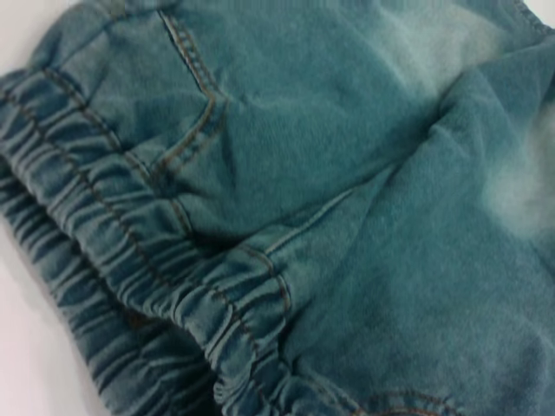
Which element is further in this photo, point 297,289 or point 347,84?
point 347,84

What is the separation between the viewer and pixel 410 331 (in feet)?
0.837

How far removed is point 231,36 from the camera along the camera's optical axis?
29.5 centimetres

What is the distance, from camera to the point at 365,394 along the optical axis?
0.231 meters

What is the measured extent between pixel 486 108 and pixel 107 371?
26.6cm

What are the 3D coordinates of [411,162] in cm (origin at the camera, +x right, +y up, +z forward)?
(7.4, 2.6, 28.2)

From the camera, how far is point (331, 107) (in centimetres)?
30.0

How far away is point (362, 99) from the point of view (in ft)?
1.049

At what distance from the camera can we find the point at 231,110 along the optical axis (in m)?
0.256

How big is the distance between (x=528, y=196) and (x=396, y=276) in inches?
5.69

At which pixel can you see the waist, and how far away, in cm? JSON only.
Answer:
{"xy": [129, 260], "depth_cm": 20.3}

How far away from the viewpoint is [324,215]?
0.250 meters

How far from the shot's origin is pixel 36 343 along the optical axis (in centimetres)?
19.1

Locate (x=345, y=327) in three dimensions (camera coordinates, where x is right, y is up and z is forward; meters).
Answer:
(0.034, -0.053, 0.240)

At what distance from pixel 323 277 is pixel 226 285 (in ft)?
0.166

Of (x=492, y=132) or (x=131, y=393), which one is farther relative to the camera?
(x=492, y=132)

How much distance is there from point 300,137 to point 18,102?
0.434 feet
